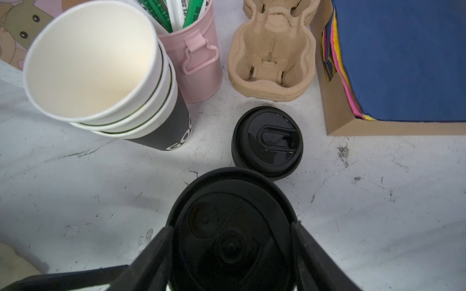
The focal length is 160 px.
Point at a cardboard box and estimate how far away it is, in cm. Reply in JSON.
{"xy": [343, 124], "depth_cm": 19.8}
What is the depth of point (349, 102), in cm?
18.1
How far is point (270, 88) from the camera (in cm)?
19.0
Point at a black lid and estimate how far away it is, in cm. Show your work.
Location: (267, 136)
Endpoints: (235, 128), (302, 155)
Span in pixels = sqrt((302 - 235)**2 + (155 - 128)**2) = 72 px
Actual span ~ 8.3 cm
Distance from the camera = focal length * actual span / span in pixels = 160 * 8.3 / 72 = 18.4 cm
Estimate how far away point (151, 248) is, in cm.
7.1
